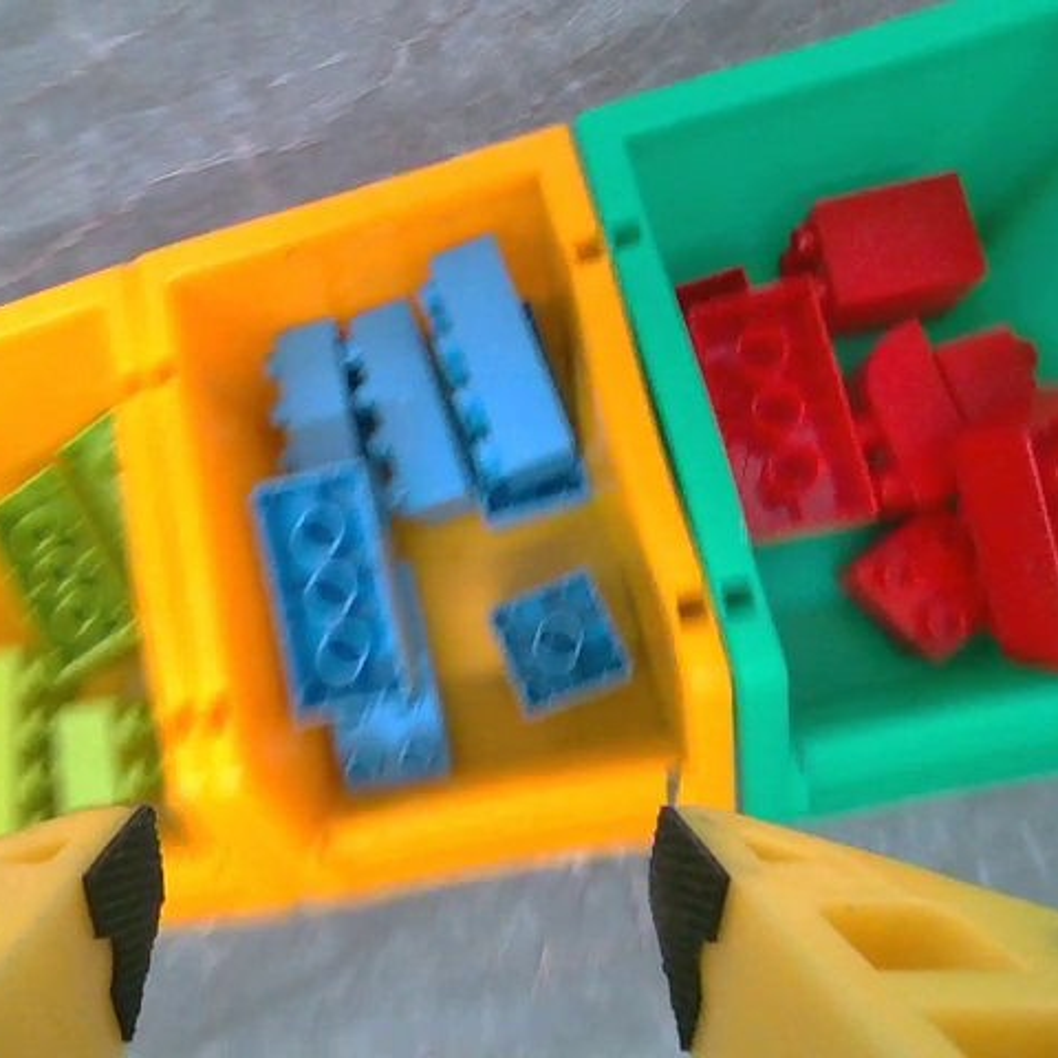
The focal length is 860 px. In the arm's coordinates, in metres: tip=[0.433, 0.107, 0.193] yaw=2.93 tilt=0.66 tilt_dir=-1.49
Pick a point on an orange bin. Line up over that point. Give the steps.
Orange bin: pixel (459, 805)
Spot straight below the gripper: (532, 736)
Offset right in the picture ≈ -0.016 m
Offset up in the picture ≈ -0.016 m
Picture right, in the arm's axes = (cos(yaw), sin(yaw)) = (cos(2.93), sin(2.93)) = (-0.978, 0.210)
Picture up, in the arm's axes = (-sin(yaw), cos(yaw)) = (-0.210, -0.978)
Move = offset right × picture right + offset up × picture up = -0.016 × (-0.978, 0.210) + (-0.016) × (-0.210, -0.978) = (0.019, 0.012) m
Goal = tip + move = (0.433, 0.107) + (0.019, 0.012) = (0.452, 0.119) m
Length of the move = √(0.019² + 0.012²) = 0.022 m
Lined up before moving (within 0.02 m)? 0.022 ≥ 0.02, so no
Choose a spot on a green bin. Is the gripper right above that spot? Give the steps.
Green bin: pixel (834, 761)
Spot straight below the gripper: (532, 736)
Offset right in the picture ≈ 0.075 m
Offset up in the picture ≈ -0.003 m
Picture right, in the arm's axes = (cos(yaw), sin(yaw)) = (cos(2.93), sin(2.93)) = (-0.978, 0.210)
Picture up, in the arm's axes = (-sin(yaw), cos(yaw)) = (-0.210, -0.978)
Move = offset right × picture right + offset up × picture up = 0.075 × (-0.978, 0.210) + (-0.003) × (-0.210, -0.978) = (-0.073, 0.019) m
Goal = tip + move = (0.433, 0.107) + (-0.073, 0.019) = (0.360, 0.126) m
Length of the move = √((-0.073)² + 0.019²) = 0.075 m
Lined up (within 0.02 m)? 0.075 ≥ 0.02, so no
